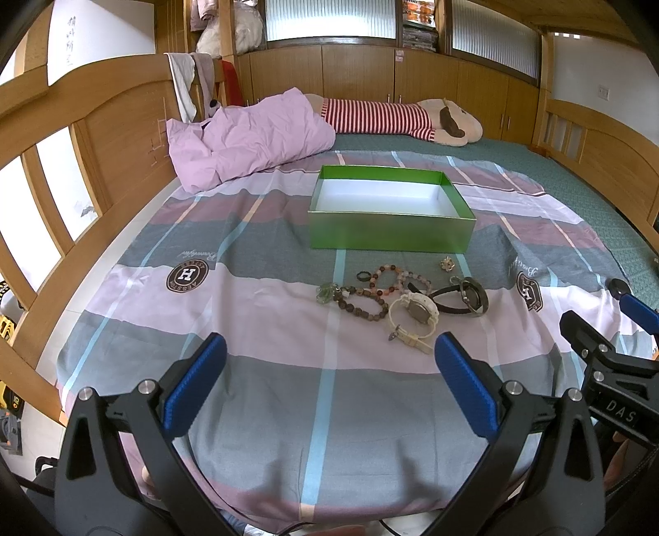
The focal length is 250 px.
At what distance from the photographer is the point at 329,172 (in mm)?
529

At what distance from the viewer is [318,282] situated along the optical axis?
0.363 meters

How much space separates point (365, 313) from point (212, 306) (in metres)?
0.206

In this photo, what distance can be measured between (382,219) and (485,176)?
22.56 inches

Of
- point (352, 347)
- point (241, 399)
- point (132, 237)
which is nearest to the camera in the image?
point (241, 399)

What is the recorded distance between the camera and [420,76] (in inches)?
40.44

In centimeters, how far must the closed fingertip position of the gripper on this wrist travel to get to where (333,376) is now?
15.2

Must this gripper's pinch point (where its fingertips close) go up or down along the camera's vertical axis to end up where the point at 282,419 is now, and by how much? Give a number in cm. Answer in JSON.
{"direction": "down", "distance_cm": 12.4}

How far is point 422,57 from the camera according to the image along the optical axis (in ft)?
3.121

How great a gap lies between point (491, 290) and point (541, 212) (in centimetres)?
43.9

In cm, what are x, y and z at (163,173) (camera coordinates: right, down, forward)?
(-49.6, -26.3, 60.4)

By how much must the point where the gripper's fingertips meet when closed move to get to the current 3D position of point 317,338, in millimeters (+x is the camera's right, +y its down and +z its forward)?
(-15, 56, 161)

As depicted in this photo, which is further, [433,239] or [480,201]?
[480,201]

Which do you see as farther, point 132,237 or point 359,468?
point 132,237

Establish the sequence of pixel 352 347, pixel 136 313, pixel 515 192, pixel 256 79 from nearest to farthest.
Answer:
pixel 352 347 < pixel 136 313 < pixel 515 192 < pixel 256 79

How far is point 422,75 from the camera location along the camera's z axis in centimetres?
102.1

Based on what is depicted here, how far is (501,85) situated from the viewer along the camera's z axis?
0.977 meters

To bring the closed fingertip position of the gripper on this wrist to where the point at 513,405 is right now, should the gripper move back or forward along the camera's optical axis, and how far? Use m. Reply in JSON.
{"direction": "back", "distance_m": 0.077}

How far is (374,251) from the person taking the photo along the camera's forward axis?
1.353 feet

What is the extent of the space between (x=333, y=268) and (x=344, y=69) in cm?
119.1

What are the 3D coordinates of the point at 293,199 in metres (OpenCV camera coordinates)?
(-0.081, -0.140, 0.555)

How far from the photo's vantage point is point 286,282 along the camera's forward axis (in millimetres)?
361

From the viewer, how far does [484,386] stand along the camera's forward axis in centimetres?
6.6

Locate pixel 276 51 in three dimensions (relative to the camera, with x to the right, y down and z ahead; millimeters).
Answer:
(-276, -1079, 946)

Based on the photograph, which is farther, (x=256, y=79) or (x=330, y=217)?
(x=256, y=79)

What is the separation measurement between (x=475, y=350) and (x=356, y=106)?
1113mm

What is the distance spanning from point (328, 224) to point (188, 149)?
1.722 feet
